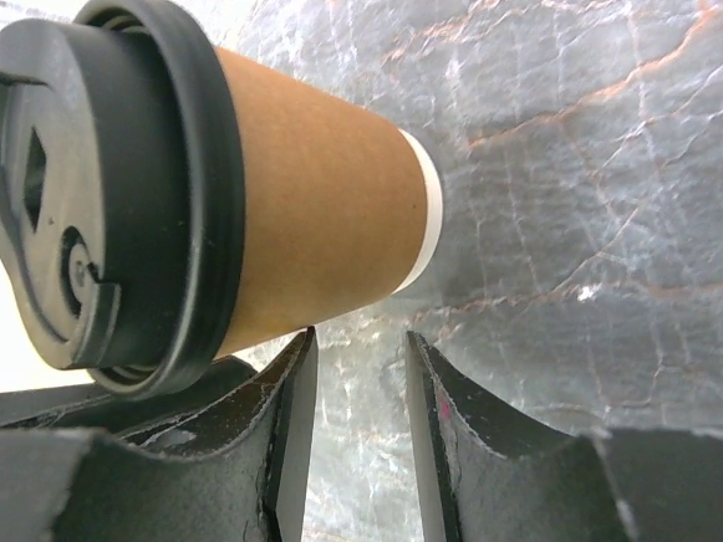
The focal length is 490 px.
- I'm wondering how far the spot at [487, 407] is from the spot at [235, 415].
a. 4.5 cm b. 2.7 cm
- a
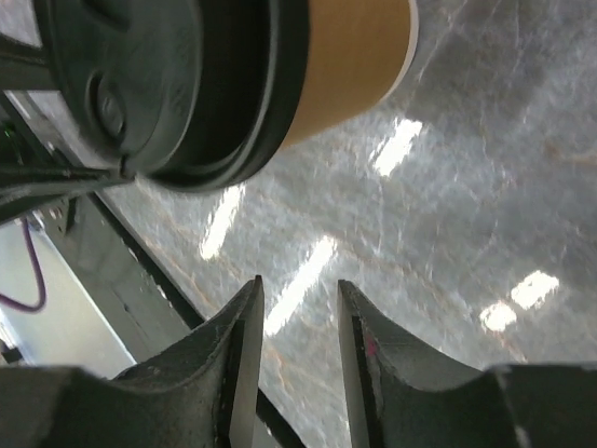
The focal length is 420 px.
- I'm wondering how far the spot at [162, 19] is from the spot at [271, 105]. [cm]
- 2.7 cm
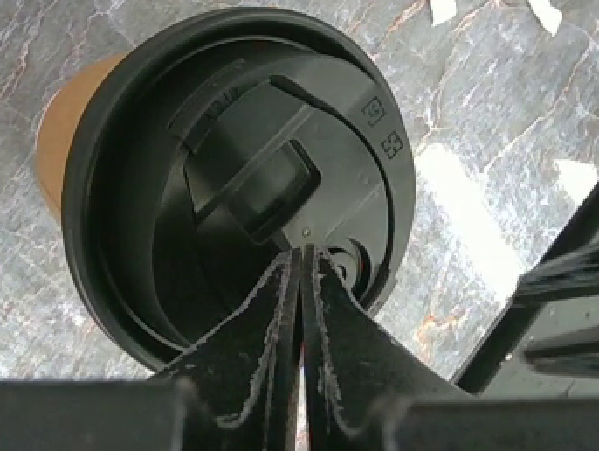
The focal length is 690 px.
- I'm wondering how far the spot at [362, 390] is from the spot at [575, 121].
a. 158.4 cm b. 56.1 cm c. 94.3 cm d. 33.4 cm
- d
